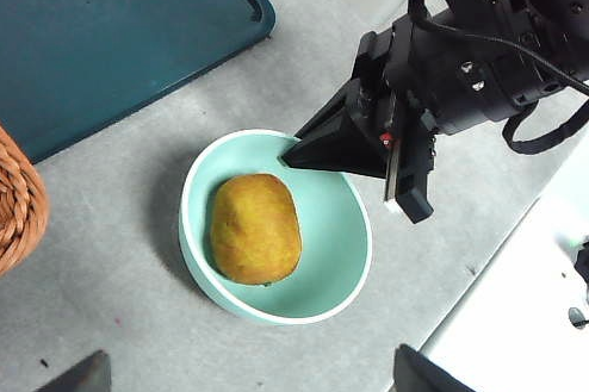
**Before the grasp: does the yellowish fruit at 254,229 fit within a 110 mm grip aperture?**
Yes.

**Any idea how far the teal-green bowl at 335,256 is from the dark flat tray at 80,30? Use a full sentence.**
The real-world distance between the teal-green bowl at 335,256 and the dark flat tray at 80,30 is approximately 227 mm.

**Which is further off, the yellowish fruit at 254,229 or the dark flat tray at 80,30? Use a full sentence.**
Looking at the yellowish fruit at 254,229 and the dark flat tray at 80,30, the one further back is the dark flat tray.

